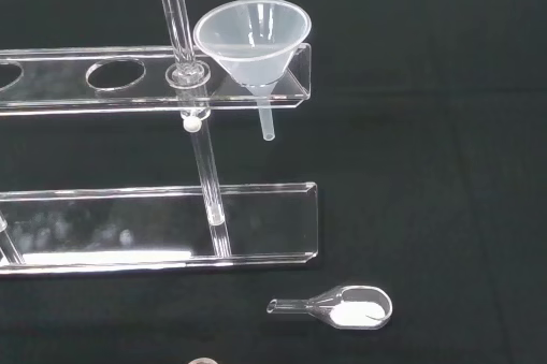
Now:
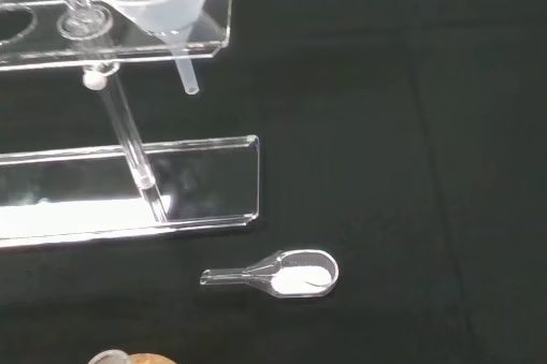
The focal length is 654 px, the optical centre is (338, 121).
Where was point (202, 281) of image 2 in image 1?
[269, 310]
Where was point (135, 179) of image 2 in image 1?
[208, 216]
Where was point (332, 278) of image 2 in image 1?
[386, 313]
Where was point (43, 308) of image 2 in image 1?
[125, 328]
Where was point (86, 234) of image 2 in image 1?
[162, 263]
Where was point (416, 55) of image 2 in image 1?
[459, 116]
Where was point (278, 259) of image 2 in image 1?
[338, 293]
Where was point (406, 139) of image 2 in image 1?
[451, 191]
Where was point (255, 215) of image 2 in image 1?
[315, 253]
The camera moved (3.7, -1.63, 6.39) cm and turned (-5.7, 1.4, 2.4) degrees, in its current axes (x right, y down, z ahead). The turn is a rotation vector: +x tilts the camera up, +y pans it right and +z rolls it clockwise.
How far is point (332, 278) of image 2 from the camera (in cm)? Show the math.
In image 1: (386, 313)
Lens distortion: small
With the camera's turn undone = (386, 313) rotated by (5.7, -1.4, -2.4) degrees = (375, 242)
Shift in x = 375 − 332 = 43 px
Pixels from centre = 375 − 338 = 37 px
Depth = (focal length × move right − pixels from centre × move ahead) ÷ shift = (654 × 3.7 − 37 × 6.39) ÷ 43 = (2419.8 − 236.43) ÷ 43 = 2183.37 ÷ 43 = 50.8 cm
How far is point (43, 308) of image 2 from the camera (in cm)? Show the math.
In image 1: (125, 328)
Lens distortion: small
With the camera's turn undone = (125, 328) rotated by (5.7, -1.4, -2.4) degrees = (120, 269)
Shift in x = 120 − 43 = 77 px
Pixels from centre = 120 − 338 = -218 px
Depth = (focal length × move right − pixels from centre × move ahead) ÷ shift = (654 × 3.7 − (-218) × 6.39) ÷ 77 = (2419.8 − (-1393.02)) ÷ 77 = 3812.82 ÷ 77 = 49.5 cm
